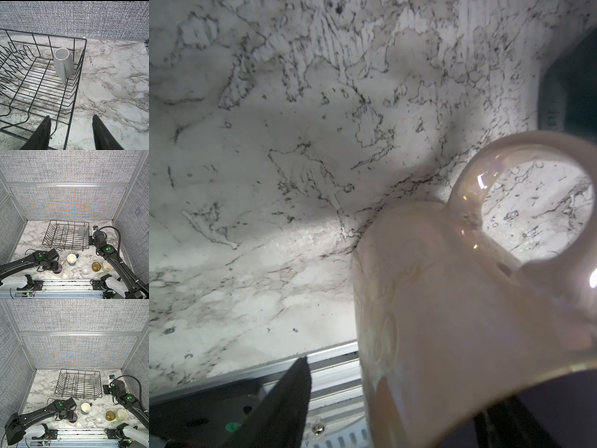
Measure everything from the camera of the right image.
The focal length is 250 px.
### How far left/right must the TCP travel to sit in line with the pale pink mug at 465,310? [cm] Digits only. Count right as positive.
+2.2

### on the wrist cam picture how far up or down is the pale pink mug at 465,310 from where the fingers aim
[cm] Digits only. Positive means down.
-3.7

